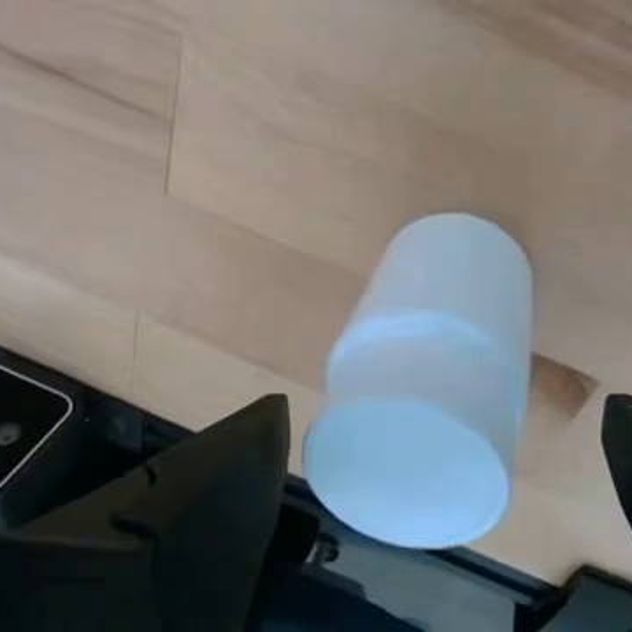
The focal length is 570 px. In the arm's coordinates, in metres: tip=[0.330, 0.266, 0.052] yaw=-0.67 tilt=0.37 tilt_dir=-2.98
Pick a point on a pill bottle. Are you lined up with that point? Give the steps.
Pill bottle: at (418, 390)
Where the gripper would land: (443, 414)
Offset right in the picture ≈ -0.002 m
Offset up in the picture ≈ 0.017 m
Picture right, in the arm's axes = (cos(yaw), sin(yaw)) = (cos(-0.67), sin(-0.67)) = (0.784, -0.621)
Picture up, in the arm's axes = (-sin(yaw), cos(yaw)) = (0.621, 0.784)
Move = offset right × picture right + offset up × picture up = -0.002 × (0.784, -0.621) + 0.017 × (0.621, 0.784) = (0.009, 0.015) m
New position = tip + move = (0.330, 0.266) + (0.009, 0.015) = (0.339, 0.281) m
Distance to move = √(0.009² + 0.015²) = 0.017 m
Lined up (within 0.02 m)? 0.017 < 0.02, so yes
